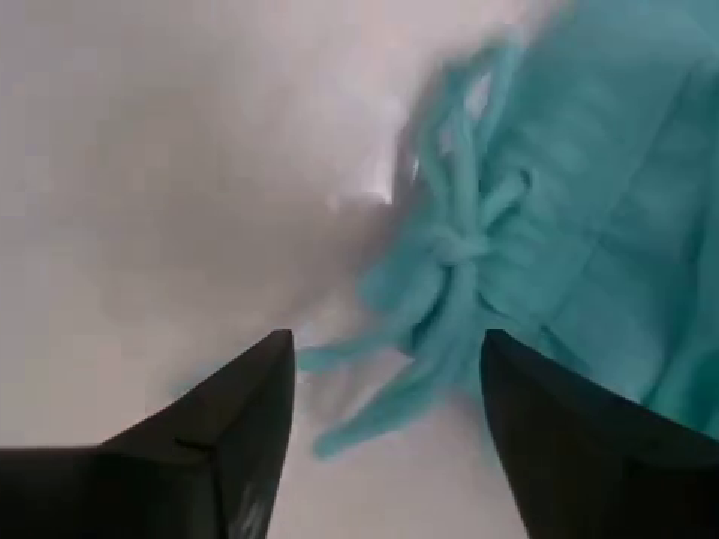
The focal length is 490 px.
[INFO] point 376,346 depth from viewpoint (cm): 15.6
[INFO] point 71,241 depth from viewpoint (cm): 13.0
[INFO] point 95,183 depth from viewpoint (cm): 12.8
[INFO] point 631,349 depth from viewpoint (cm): 16.4
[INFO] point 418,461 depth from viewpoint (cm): 17.0
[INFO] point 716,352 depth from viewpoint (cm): 16.0
